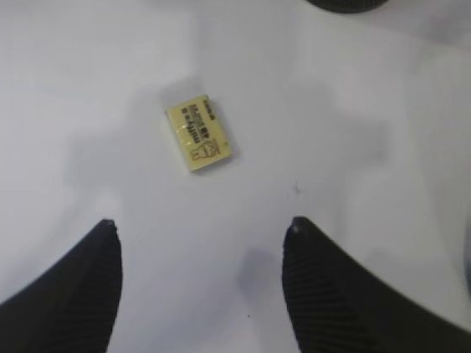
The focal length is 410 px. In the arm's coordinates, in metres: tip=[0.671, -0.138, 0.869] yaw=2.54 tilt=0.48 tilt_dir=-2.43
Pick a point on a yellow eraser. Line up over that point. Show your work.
Yellow eraser: pixel (200, 133)
Going straight down, the gripper lands at: (175, 201)
Gap right in the picture ≈ 0.011 m
Gap up in the picture ≈ 0.033 m
Picture right, in the arm's axes = (cos(yaw), sin(yaw)) = (cos(2.54), sin(2.54)) = (-0.824, 0.566)
Picture up, in the arm's axes = (-sin(yaw), cos(yaw)) = (-0.566, -0.824)
Move = gap right · picture right + gap up · picture up = 0.011 · (-0.824, 0.566) + 0.033 · (-0.566, -0.824) = (-0.028, -0.021) m
Goal = tip + move = (0.671, -0.138) + (-0.028, -0.021) = (0.643, -0.159) m
Length of the move = √((-0.028)² + (-0.021)²) = 0.035 m
Lined up to begin with (within 0.02 m)? 0.035 ≥ 0.02, so no
